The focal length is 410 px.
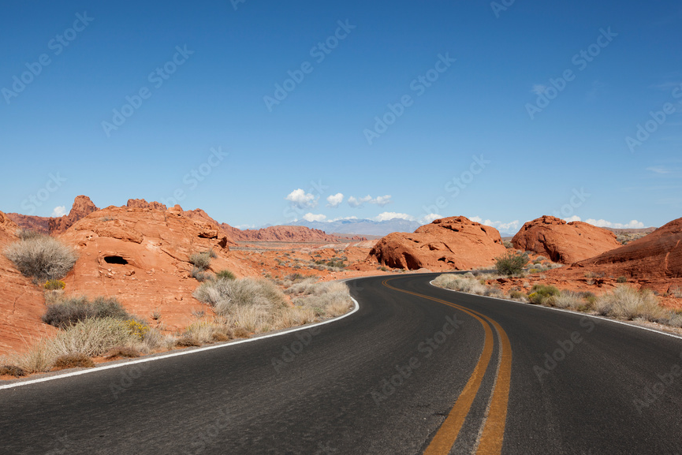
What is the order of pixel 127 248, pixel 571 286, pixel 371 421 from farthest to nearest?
pixel 571 286
pixel 127 248
pixel 371 421

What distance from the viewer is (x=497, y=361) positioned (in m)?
6.61

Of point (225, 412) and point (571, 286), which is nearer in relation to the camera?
point (225, 412)

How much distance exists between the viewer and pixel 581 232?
221 ft

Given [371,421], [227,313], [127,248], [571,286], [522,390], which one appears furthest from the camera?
[571,286]

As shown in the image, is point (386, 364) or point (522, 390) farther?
point (386, 364)

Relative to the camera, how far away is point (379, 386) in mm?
5098

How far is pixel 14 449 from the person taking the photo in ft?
10.3

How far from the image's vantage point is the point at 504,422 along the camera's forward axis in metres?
3.83

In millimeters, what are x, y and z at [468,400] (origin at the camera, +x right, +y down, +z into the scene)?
(1421, 1920, 4534)

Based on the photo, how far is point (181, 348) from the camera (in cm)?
786

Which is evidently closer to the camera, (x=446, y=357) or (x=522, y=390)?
(x=522, y=390)

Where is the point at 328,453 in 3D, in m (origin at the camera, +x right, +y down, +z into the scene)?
(-0.09, 1.72, 3.14)

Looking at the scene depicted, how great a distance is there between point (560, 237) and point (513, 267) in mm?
33648

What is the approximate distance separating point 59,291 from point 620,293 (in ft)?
62.6

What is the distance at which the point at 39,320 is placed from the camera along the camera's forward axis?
943cm

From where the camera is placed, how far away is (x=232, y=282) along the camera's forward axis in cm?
1546

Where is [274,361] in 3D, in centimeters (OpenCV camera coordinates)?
(-102, 207, 640)

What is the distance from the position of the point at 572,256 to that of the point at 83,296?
209ft

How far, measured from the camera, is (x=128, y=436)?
11.2 feet

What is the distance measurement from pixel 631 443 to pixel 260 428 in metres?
3.16

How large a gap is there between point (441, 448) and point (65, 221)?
8138 centimetres

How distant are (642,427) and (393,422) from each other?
2.35 meters
